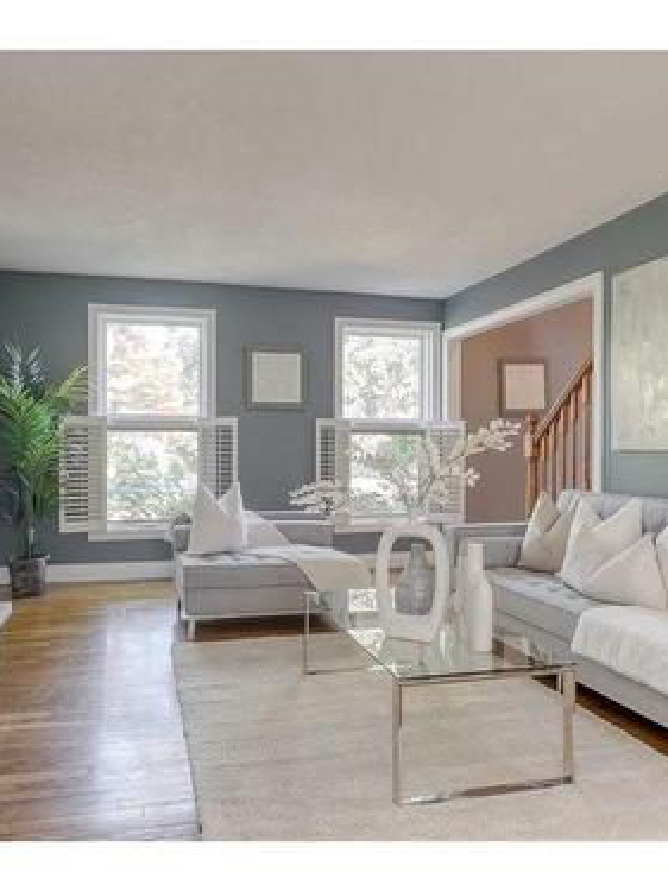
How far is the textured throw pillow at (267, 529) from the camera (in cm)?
497.3
